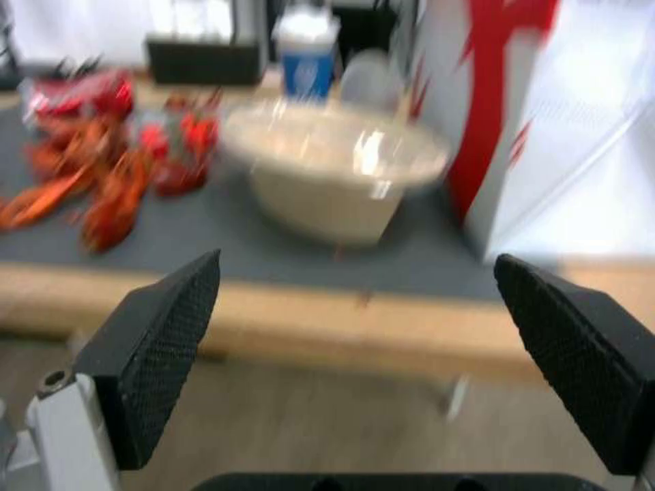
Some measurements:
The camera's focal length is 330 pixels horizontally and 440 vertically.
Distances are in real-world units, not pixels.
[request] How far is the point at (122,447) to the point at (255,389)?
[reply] It comes to 1106 millimetres.
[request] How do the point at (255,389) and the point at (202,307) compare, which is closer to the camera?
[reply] the point at (202,307)
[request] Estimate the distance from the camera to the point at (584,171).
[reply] The depth is 253 millimetres.
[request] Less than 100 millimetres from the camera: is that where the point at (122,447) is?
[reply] Yes.
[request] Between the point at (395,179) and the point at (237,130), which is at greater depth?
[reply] The point at (237,130) is the more distant one.
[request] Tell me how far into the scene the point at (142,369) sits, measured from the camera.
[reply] Depth: 72 millimetres.
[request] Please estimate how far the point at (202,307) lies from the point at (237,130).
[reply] Close to 238 millimetres.
